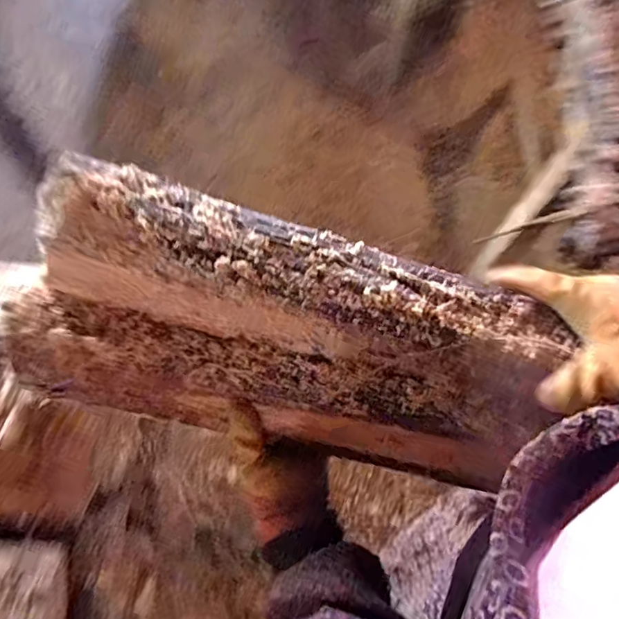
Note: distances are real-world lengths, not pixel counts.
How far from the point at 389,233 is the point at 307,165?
341 millimetres

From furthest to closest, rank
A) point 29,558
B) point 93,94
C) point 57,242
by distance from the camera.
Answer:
point 93,94, point 29,558, point 57,242

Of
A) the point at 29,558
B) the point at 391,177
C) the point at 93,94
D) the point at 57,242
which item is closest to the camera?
the point at 57,242

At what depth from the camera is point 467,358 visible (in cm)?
40.6

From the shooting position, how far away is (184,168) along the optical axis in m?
1.62

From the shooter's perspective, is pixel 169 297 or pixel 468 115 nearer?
pixel 169 297

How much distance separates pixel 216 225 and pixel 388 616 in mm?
322

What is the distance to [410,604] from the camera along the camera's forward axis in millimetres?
608

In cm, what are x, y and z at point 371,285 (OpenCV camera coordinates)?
(4.6, -1.7, 40.4)

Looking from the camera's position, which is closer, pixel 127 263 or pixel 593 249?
pixel 127 263

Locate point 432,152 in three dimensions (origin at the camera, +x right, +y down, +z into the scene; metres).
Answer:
(0.396, -0.506, 1.752)

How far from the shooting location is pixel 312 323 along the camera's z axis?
40.0cm

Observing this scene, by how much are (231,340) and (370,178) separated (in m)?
1.27

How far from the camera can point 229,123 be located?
1.68 metres

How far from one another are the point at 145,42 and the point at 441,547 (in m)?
1.96

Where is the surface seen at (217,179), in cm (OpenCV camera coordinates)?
(-28.9, -40.2, 162.9)

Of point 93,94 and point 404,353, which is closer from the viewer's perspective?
point 404,353

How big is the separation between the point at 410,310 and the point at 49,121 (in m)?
1.89

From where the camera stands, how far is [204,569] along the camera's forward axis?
4.183 ft

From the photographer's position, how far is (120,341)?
409mm

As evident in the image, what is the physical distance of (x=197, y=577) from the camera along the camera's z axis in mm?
1257

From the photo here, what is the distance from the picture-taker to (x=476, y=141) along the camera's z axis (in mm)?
1693

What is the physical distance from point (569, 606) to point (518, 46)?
158.2 cm
